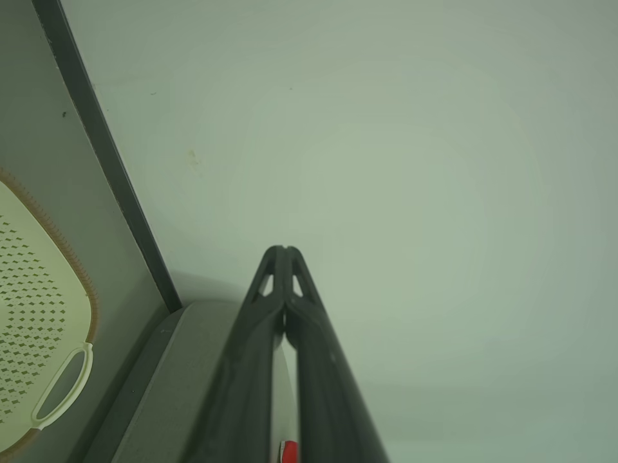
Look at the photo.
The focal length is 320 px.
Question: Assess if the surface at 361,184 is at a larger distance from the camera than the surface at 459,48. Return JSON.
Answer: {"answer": true}

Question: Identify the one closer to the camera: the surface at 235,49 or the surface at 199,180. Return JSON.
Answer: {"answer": "surface at 235,49"}

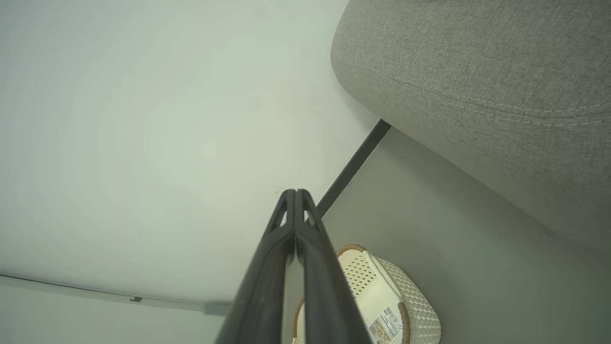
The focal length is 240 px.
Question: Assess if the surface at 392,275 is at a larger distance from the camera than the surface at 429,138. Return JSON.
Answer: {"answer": true}

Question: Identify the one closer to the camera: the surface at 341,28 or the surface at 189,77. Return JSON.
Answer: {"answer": "surface at 341,28"}

